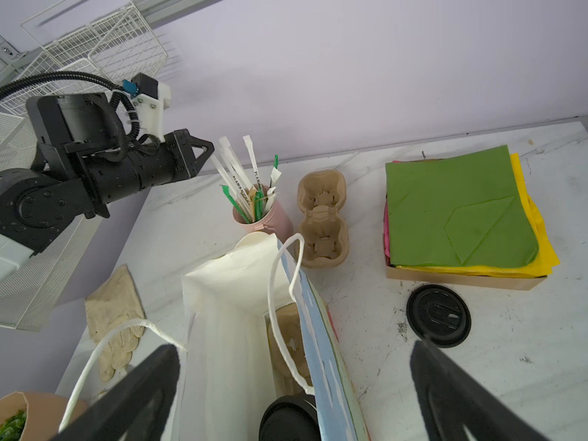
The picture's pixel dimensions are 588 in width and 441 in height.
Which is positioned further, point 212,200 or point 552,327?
point 212,200

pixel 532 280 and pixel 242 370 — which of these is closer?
pixel 242 370

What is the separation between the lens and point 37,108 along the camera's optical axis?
237 mm

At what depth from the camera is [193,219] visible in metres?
0.70

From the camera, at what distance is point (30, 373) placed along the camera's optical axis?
557 millimetres

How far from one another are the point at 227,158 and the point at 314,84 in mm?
235

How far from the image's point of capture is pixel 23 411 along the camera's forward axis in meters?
0.46

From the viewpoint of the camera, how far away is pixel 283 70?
498 millimetres

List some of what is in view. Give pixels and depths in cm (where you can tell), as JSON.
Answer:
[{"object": "pink cup", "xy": [276, 221], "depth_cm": 49.8}, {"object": "loose black lid", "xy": [439, 315], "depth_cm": 39.2}, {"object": "pulp cup carrier", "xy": [287, 335]}]

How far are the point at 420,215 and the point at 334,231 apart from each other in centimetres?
15.9

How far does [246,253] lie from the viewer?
268 mm

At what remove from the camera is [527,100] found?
48.7cm

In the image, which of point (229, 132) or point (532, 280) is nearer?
point (532, 280)

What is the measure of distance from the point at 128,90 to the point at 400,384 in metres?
0.56

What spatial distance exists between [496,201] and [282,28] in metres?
0.46

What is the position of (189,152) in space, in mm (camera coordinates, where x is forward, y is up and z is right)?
(361, 94, -153)

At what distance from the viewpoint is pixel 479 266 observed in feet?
1.24

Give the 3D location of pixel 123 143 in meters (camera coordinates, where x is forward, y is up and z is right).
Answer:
(0.299, 0.089, -0.208)
